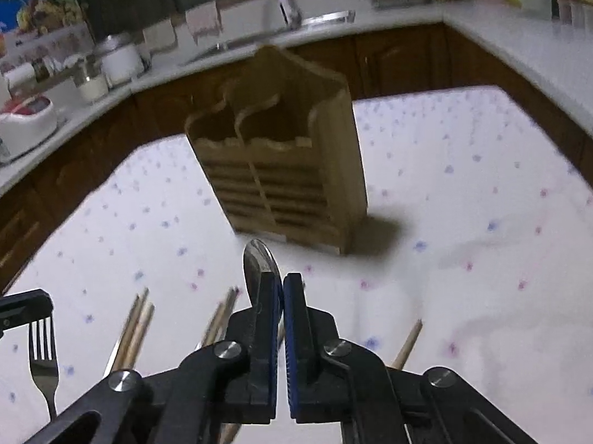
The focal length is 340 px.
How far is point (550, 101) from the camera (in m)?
0.379
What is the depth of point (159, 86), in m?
1.457
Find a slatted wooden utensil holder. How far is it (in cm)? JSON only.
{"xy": [275, 150], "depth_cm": 26.8}
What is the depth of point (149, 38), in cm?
186.0
